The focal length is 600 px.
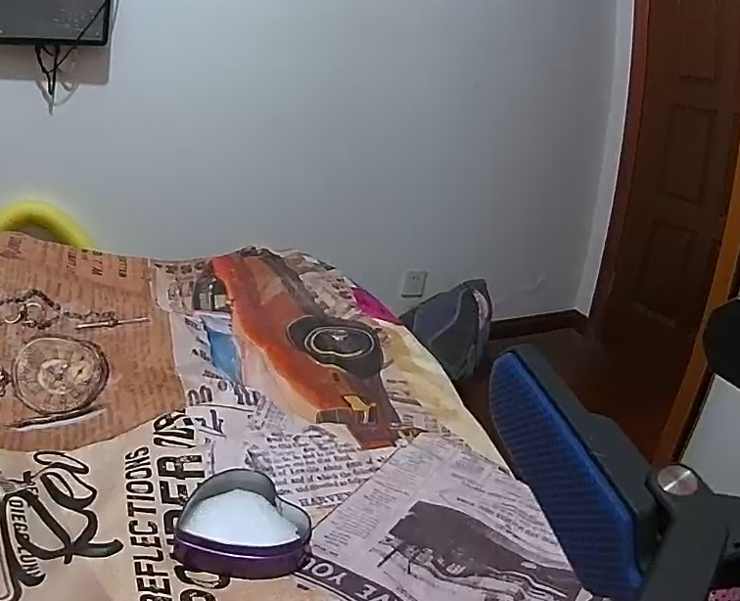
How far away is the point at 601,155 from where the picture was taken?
90.00 inches

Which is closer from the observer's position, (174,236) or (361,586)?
(361,586)

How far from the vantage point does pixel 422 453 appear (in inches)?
23.50

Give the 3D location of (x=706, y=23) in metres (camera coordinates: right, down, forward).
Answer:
(1.249, -0.869, 1.730)

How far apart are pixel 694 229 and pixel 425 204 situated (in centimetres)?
99.8

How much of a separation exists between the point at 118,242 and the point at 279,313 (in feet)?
2.722

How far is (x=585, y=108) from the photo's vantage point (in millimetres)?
2162

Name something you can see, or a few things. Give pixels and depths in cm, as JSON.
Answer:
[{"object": "bed", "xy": [82, 539], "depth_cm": 40.2}]

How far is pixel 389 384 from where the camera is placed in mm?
916

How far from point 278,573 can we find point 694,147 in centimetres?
203.6

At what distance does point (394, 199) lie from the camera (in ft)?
6.303

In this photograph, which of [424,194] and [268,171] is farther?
[424,194]

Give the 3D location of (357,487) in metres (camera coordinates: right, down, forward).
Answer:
(-0.005, 0.173, 0.537)

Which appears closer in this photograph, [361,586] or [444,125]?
[361,586]

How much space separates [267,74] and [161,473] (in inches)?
53.05

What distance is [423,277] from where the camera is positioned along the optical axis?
6.881 feet

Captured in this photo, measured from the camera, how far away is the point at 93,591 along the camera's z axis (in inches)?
14.03

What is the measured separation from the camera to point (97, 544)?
40.0 centimetres
